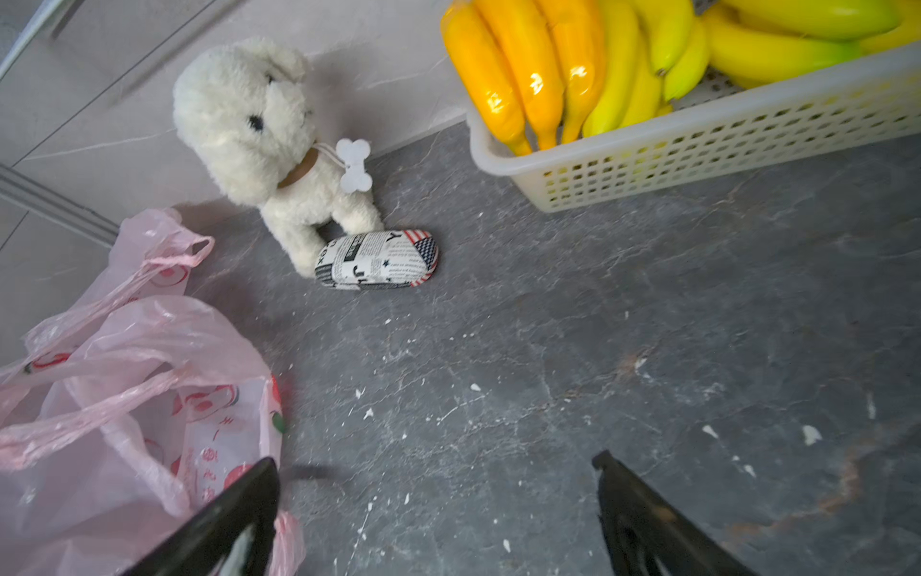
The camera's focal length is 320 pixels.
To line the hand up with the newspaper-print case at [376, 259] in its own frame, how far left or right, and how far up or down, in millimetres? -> Aligning the claw with the newspaper-print case at [376, 259] in gripper coordinates takes 74 millimetres to the left and 40 millimetres down.
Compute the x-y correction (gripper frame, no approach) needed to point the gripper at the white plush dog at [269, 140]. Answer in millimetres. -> To center the white plush dog at [269, 140] on the tool axis, the gripper moves 156 millimetres to the left and 70 millimetres up.
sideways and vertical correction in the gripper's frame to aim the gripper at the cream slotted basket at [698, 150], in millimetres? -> The gripper should go 178 millimetres to the right and 68 millimetres up.
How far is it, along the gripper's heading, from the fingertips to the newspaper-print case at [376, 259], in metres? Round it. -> Looks like 0.26 metres.
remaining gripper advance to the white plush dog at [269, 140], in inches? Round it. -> 10 inches from the fingertips.
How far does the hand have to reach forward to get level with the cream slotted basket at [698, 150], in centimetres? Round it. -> About 18 centimetres along the axis.
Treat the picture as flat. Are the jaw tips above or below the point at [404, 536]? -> The jaw tips appear above the point at [404, 536] in the picture.
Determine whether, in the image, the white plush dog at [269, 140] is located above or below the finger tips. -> The white plush dog at [269, 140] appears above the finger tips in the image.
